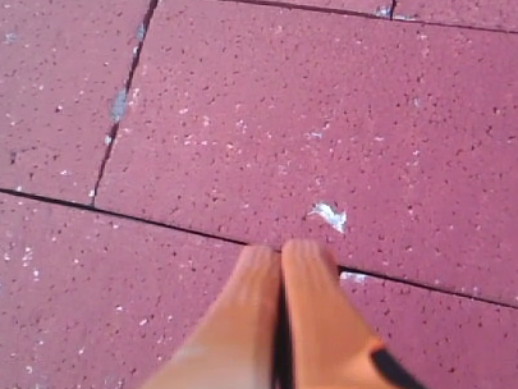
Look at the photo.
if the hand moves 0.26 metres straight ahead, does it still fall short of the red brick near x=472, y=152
No
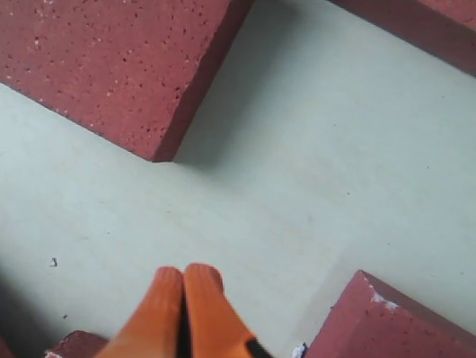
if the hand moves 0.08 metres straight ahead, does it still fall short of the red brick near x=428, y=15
Yes
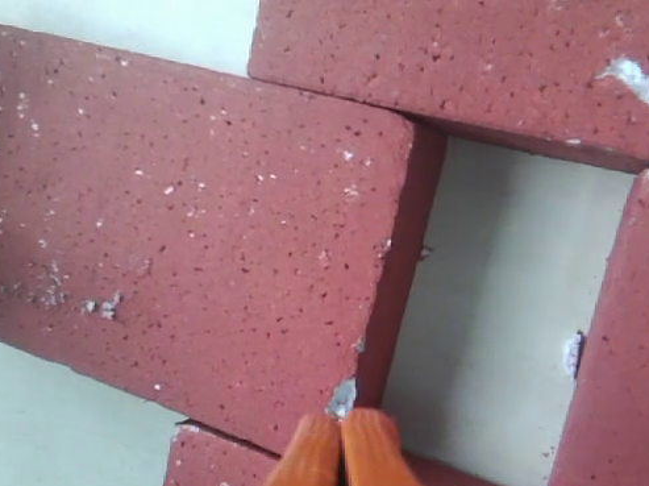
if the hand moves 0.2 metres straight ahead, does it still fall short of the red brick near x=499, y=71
No
